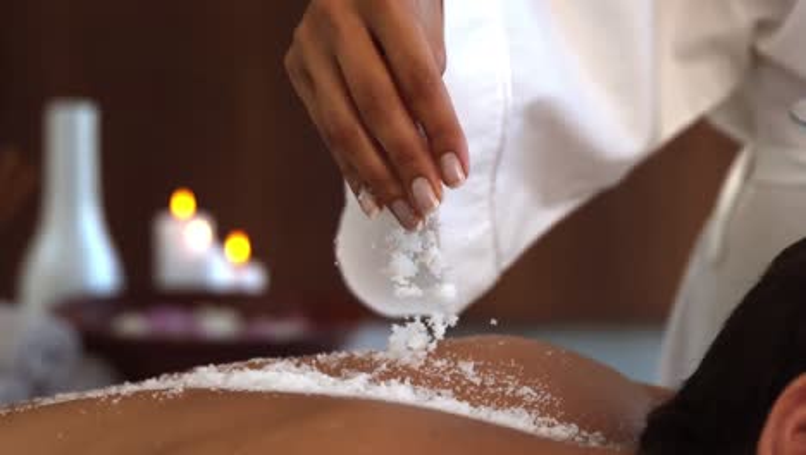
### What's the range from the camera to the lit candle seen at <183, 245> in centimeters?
181.1cm.

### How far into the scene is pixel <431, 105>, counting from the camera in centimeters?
76.8cm.

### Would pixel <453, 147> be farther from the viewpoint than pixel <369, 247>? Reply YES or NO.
NO.

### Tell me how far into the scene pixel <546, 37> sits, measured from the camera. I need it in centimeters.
96.6cm.

